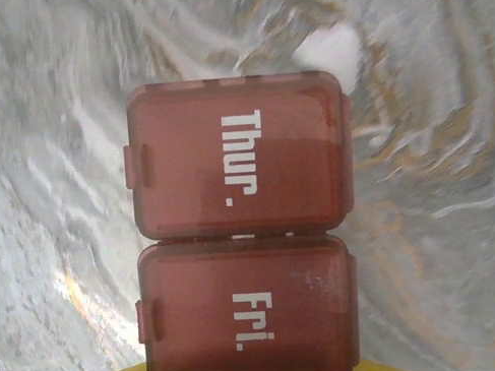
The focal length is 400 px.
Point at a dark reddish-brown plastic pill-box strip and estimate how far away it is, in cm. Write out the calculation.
Pixel: (241, 156)
Edges: (125, 161), (352, 150)
Apparent span = √((352 − 125)² + (161 − 150)²) = 227 px
Real span ≈ 4.1 cm
Depth = focal length × real span / apparent span = 400 × 4.1 / 227 = 7.2 cm
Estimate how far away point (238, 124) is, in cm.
6.9
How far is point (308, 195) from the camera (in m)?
0.070
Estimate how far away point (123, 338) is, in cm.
13.0
